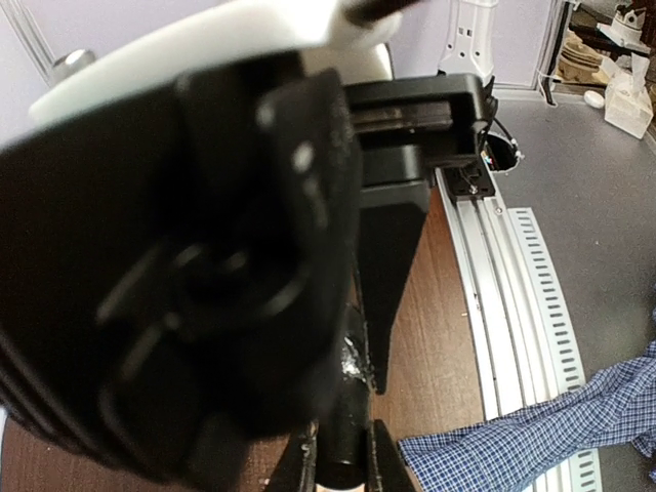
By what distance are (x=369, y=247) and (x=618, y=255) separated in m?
0.48

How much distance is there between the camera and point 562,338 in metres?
0.33

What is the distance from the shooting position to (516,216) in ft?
1.41

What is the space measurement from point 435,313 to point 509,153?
0.31 m

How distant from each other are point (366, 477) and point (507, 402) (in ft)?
1.04

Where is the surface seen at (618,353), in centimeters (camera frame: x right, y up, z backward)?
(33.8, -11.6, -30.9)

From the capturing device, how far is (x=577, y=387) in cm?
30.1

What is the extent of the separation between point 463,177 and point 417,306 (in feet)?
0.68

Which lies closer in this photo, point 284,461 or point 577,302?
point 284,461

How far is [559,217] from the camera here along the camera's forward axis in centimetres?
41.9

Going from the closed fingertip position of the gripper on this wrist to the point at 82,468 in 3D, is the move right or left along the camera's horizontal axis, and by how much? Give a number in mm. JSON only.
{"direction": "left", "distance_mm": 332}

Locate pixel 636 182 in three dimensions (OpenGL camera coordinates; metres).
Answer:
(0.521, 0.128, -0.437)

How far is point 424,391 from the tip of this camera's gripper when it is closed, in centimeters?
27.0

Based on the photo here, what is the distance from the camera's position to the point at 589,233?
40.0 cm

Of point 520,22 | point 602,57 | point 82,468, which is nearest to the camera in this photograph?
point 82,468

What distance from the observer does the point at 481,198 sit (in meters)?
0.45

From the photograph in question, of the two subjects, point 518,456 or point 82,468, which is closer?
point 518,456

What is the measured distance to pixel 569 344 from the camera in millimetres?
329

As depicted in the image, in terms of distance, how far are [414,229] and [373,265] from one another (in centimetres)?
1.5

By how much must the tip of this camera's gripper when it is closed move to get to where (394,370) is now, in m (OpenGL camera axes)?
(0.059, -0.067, -0.255)

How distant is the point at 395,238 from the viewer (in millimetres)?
87

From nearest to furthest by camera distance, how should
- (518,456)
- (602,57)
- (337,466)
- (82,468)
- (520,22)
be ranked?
(337,466) < (518,456) < (82,468) < (520,22) < (602,57)

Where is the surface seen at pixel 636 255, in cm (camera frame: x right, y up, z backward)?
(43.0, 0.1, -36.9)

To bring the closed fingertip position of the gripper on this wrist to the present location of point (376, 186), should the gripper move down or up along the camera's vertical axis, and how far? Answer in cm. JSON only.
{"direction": "up", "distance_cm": 7.0}

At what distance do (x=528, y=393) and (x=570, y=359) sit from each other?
0.223 feet

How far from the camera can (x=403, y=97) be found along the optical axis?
0.259 ft

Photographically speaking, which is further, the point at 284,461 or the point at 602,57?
the point at 602,57
